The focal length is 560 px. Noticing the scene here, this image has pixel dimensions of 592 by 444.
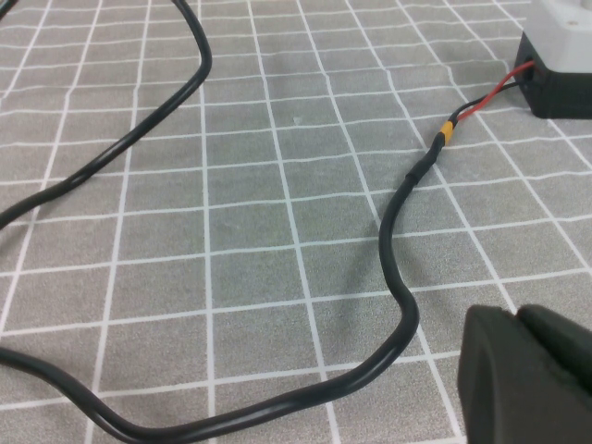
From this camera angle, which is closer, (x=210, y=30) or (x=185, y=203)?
(x=185, y=203)

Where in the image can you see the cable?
(387, 235)

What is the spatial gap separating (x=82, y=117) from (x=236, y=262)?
0.624 feet

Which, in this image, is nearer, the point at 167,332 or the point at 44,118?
the point at 167,332

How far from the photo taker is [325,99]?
405 millimetres

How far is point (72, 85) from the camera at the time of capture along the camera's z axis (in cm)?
43.8

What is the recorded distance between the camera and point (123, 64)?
0.46 m

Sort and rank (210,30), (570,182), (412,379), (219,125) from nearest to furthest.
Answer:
1. (412,379)
2. (570,182)
3. (219,125)
4. (210,30)

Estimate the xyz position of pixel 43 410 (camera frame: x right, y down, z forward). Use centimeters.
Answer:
(-10.8, 7.8, 24.1)

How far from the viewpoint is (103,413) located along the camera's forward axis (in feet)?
0.72

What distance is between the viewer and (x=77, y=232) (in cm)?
31.7

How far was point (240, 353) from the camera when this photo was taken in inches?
9.91

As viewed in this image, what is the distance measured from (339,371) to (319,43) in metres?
0.31

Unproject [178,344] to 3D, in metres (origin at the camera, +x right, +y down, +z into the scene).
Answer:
(-0.055, 0.054, 0.258)

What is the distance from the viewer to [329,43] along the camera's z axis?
468mm

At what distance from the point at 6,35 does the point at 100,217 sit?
11.65 inches

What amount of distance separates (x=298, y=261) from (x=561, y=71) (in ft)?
0.69

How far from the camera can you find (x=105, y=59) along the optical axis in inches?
18.39
